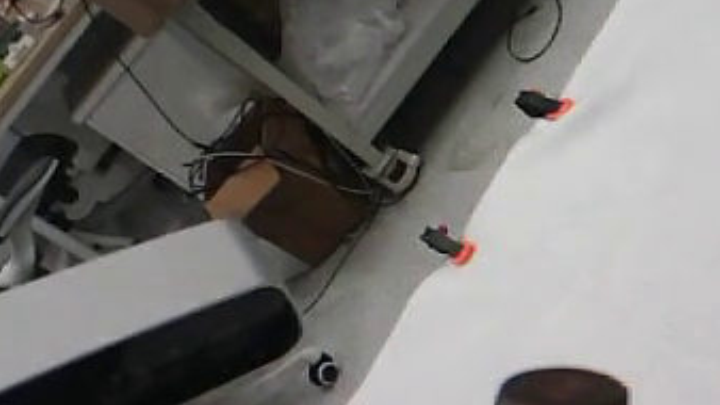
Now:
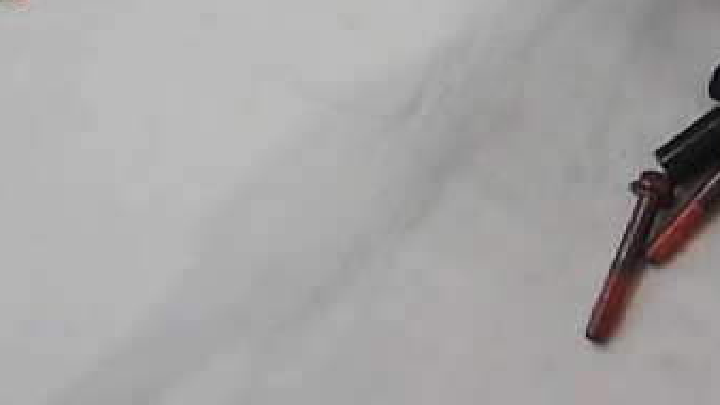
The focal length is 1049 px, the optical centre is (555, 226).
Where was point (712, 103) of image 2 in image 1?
out of view
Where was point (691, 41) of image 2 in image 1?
out of view
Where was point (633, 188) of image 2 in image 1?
out of view
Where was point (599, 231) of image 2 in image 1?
out of view
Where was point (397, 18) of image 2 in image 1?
out of view
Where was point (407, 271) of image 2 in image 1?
out of view
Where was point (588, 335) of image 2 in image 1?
out of view
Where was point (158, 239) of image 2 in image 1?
out of view
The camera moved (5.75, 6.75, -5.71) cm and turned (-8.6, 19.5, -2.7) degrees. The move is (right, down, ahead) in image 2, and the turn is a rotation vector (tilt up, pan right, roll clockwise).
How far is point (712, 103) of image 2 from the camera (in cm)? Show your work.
Match in image 1: out of view, so can't triangulate
Estimated depth ~ 44.5 cm
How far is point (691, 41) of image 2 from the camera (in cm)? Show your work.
Match in image 1: out of view, so can't triangulate
Estimated depth ~ 46.3 cm
